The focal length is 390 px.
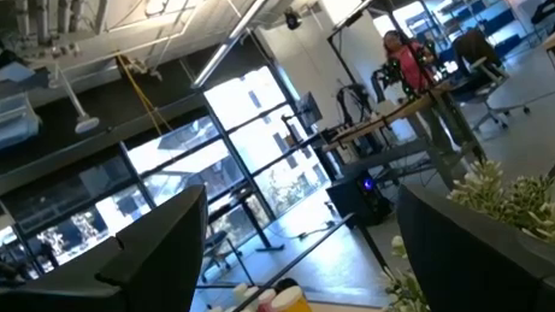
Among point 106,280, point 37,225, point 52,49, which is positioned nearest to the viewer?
point 106,280

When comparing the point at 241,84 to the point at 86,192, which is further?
the point at 241,84

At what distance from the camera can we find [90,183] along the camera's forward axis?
3517mm

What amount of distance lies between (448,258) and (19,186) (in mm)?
3908

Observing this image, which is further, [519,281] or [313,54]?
[313,54]

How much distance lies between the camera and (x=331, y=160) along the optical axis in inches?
156.32

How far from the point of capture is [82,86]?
11.898 feet

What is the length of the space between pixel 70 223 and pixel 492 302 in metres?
3.834

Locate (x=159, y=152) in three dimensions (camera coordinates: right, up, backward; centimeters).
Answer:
(-116.4, 4.0, -384.2)

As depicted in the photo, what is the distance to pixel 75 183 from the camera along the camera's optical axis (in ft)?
11.389

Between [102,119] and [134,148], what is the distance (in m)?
0.397

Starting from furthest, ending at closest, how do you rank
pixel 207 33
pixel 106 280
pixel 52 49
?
pixel 207 33 > pixel 52 49 > pixel 106 280

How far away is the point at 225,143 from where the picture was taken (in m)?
4.073

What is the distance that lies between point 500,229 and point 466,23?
4.658m

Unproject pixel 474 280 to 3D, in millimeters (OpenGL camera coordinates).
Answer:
(37, -23, -74)

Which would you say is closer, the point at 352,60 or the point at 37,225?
the point at 37,225

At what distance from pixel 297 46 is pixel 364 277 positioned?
2573 millimetres

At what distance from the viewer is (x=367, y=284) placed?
2.496 metres

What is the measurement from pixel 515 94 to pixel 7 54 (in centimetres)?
462.4

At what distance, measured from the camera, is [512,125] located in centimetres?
408.3

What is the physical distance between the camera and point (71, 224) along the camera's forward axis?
339.2cm

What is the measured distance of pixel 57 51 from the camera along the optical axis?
109.86 inches

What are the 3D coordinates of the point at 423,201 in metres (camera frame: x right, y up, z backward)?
(0.034, -0.011, -0.091)
